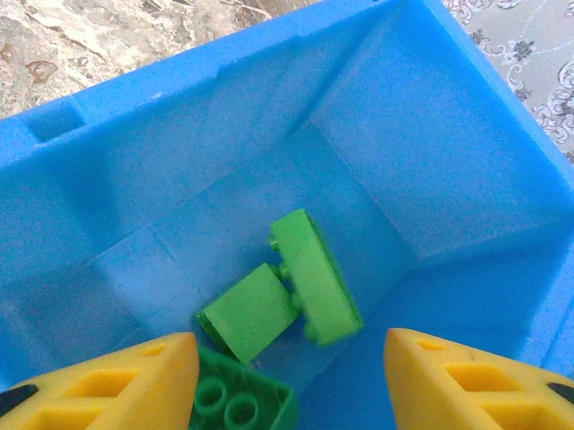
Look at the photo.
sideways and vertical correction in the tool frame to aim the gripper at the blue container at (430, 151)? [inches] 3.1 inches to the right, then 0.8 inches up
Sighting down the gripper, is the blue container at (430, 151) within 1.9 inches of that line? no
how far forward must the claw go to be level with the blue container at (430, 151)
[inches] 4.9 inches
